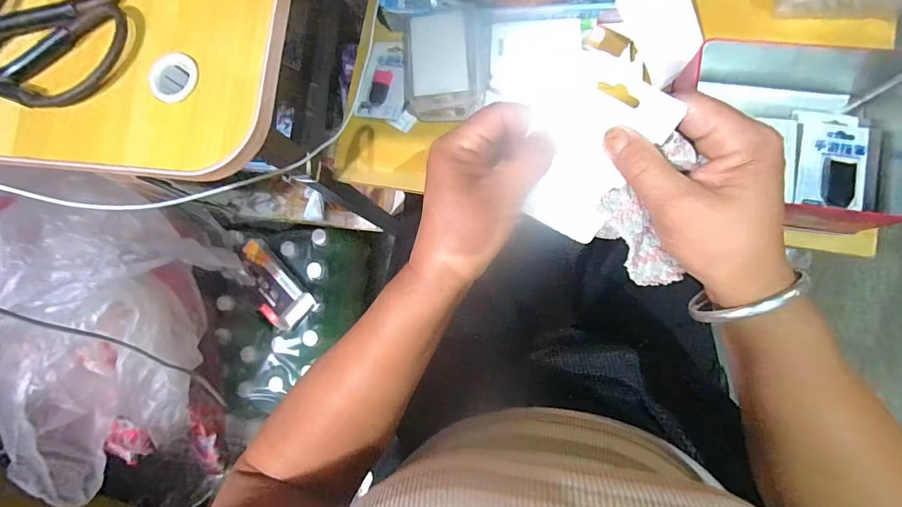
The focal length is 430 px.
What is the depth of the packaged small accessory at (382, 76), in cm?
52.8
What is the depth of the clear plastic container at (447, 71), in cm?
48.1
